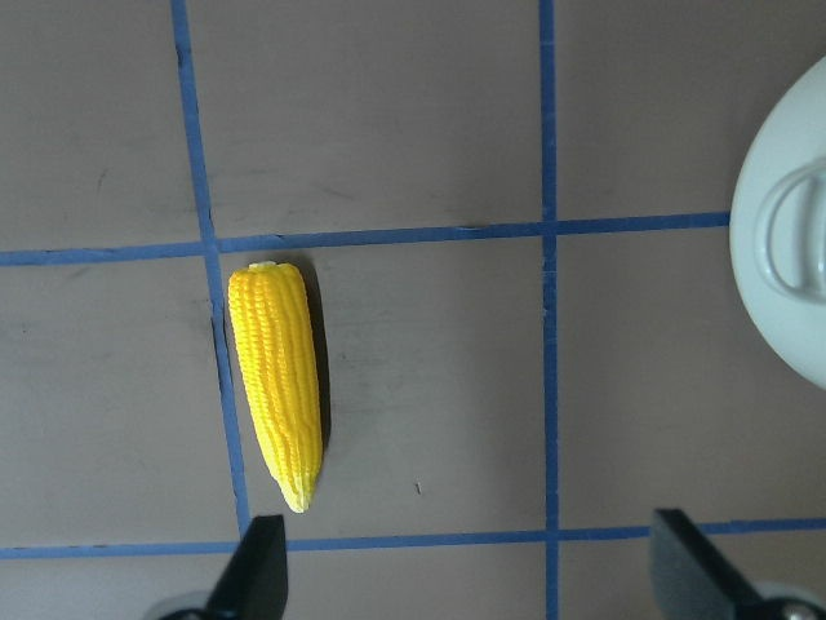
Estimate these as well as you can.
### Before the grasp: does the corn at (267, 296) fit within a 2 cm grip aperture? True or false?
false

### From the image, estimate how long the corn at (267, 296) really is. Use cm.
approximately 18.3 cm

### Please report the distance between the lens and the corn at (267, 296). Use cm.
approximately 38.7 cm

